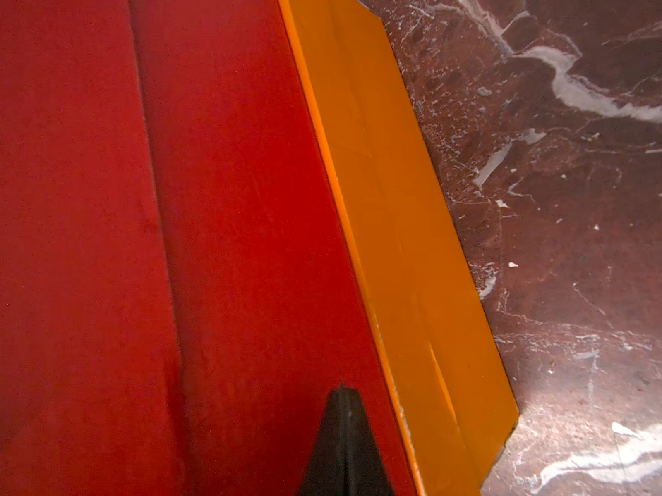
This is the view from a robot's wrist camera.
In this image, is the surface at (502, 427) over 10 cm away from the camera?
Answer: Yes.
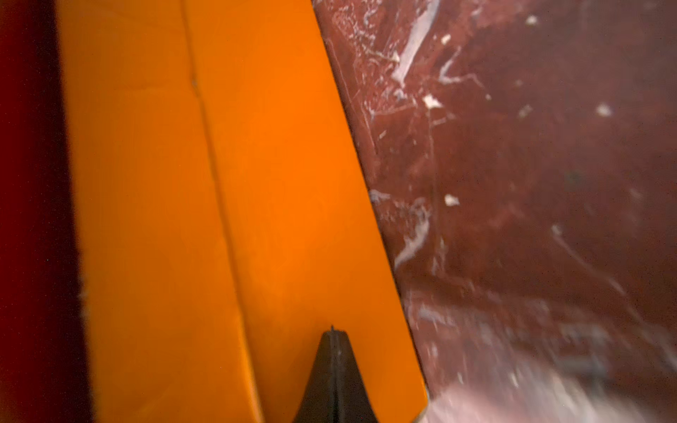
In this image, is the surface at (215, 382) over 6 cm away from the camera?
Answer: Yes.
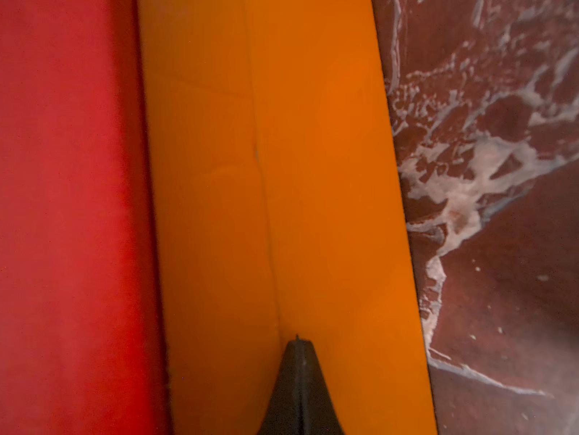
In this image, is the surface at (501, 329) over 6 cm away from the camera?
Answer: Yes.
